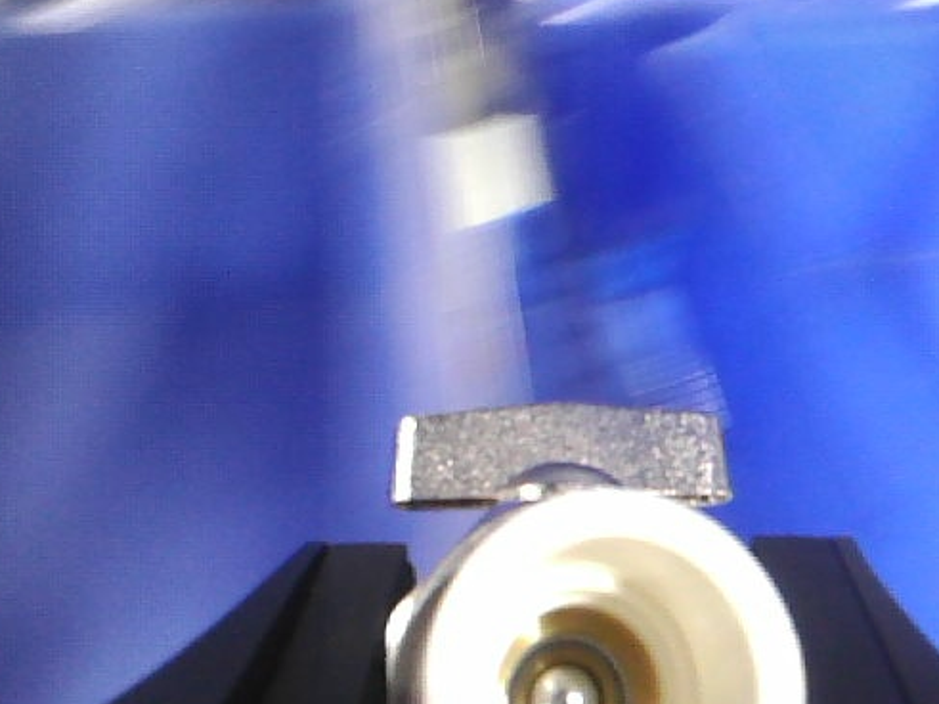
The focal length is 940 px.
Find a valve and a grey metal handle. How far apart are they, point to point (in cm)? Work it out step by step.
Valve: pixel (593, 682), depth ≈ 9.5 cm
Grey metal handle: pixel (561, 456), depth ≈ 11.4 cm
Difference in the image plane ≈ 2.0 cm
Depth difference = 11.4 - 9.5 = 1.9 cm
Distance = √(difference in the image plane² + depth difference²) = √(2.0² + 1.9²) = 2.8 cm
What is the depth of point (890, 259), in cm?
57.4
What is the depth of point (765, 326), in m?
0.471
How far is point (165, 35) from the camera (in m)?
0.407
